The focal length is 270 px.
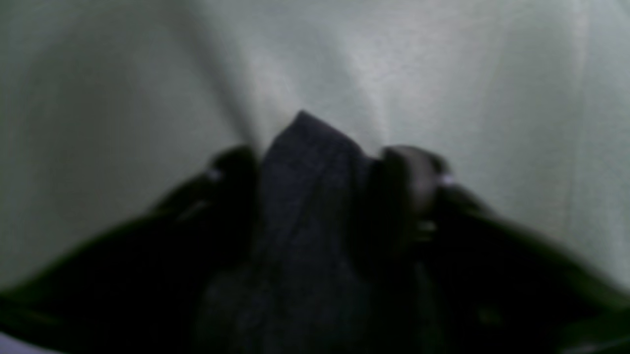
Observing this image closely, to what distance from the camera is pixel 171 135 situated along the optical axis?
0.12m

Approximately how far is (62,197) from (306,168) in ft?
0.36

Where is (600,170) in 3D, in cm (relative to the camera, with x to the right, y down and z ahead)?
(13.4, -0.5, 12.6)

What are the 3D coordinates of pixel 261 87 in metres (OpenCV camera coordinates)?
(-0.028, -0.044, 0.129)

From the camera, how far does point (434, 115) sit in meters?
0.13

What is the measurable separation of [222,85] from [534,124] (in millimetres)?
152

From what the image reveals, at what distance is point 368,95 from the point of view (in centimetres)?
13.0

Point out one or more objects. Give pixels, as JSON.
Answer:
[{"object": "t-shirt", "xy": [304, 206]}]

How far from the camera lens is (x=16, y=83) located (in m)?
0.13

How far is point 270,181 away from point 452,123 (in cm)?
9.0

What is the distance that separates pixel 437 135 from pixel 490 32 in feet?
0.22

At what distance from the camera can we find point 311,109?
0.13 m

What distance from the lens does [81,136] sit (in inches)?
4.83

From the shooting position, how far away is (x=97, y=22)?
0.13 metres

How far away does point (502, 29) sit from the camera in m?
0.14
